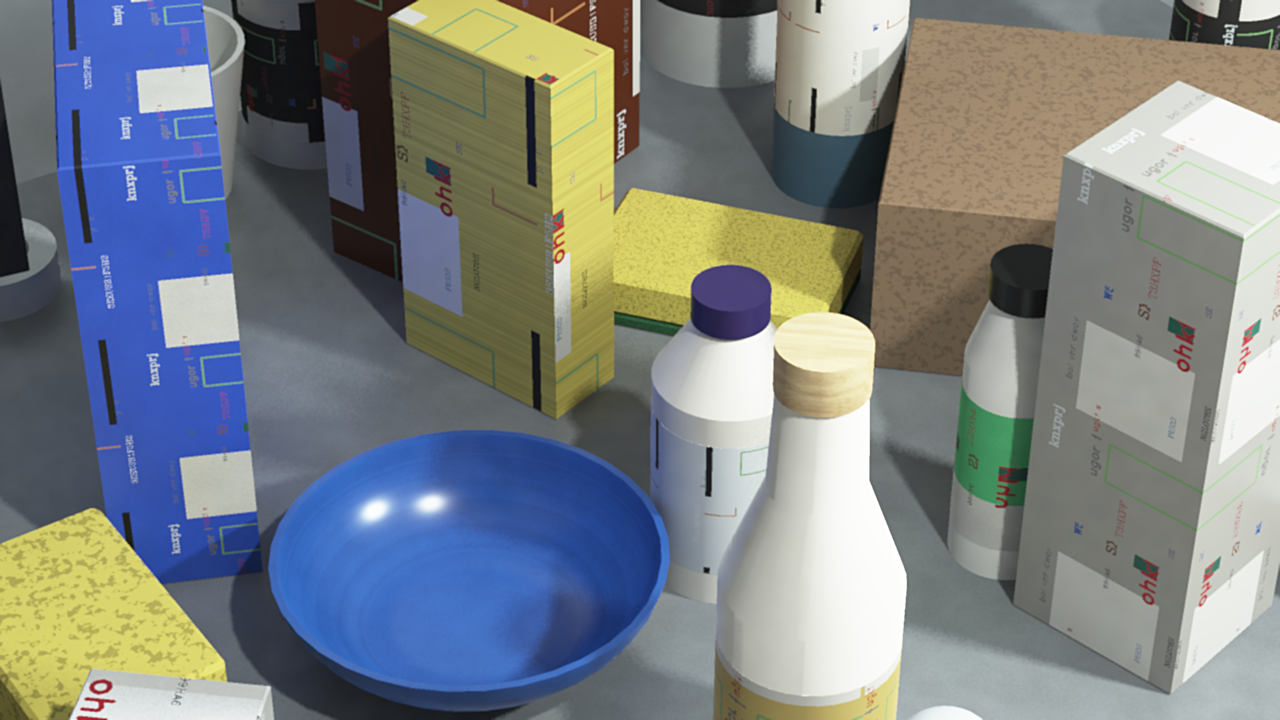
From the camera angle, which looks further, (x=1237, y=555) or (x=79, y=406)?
(x=79, y=406)

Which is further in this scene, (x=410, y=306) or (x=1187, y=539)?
(x=410, y=306)

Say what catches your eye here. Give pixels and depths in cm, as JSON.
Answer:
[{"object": "bottle", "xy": [999, 414], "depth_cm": 104.6}, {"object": "box", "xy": [1160, 390], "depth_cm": 97.4}]

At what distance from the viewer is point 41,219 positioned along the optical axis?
129.4cm

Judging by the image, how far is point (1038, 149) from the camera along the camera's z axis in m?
1.19

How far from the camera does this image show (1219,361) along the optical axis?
94.9 centimetres

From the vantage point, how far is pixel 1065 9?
4.775 feet

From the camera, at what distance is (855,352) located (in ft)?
2.71

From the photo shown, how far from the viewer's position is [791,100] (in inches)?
50.44

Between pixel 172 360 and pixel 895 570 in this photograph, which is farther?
pixel 172 360

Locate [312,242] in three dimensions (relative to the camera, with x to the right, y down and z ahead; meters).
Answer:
(-0.151, -0.054, 1.279)

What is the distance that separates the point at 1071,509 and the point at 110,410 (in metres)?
0.36

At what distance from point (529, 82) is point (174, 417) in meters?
0.19

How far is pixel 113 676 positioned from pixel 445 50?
0.982 feet

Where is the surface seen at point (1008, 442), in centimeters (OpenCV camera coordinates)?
(13.9, 3.1, 105.2)

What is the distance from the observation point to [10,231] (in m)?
1.10

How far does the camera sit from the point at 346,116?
48.00 inches

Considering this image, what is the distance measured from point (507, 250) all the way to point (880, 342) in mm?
171
